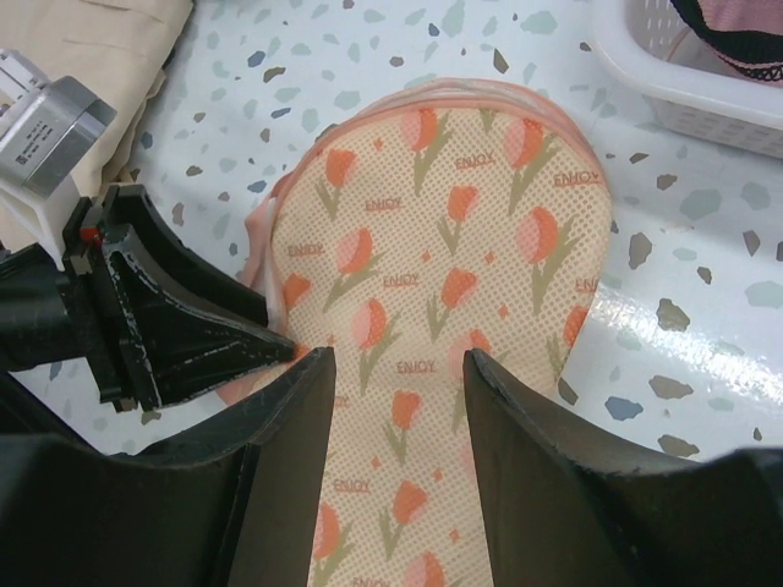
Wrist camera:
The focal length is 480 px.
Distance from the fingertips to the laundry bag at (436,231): 0.136 metres.
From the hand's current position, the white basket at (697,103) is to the right.
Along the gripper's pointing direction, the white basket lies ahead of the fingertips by 0.085 metres.
